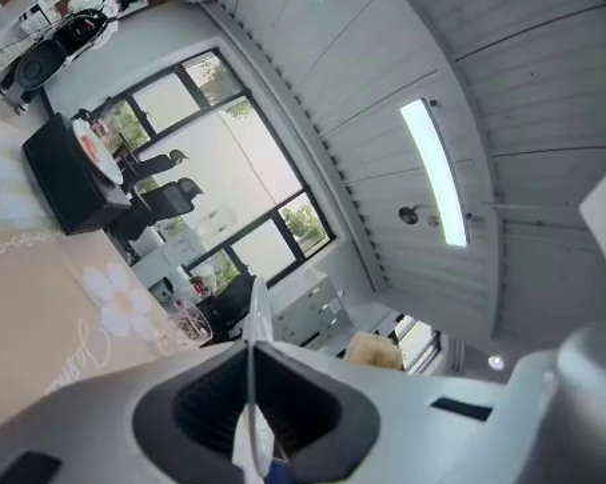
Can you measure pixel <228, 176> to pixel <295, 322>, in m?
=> around 2.06 meters
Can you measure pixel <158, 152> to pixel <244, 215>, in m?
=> around 1.43 meters
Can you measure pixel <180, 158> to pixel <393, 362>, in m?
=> around 2.31 meters
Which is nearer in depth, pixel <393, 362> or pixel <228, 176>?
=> pixel <393, 362>
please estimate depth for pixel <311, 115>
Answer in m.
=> around 2.45 meters
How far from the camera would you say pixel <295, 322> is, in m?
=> around 2.39 meters
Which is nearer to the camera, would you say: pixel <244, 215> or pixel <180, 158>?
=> pixel <180, 158>
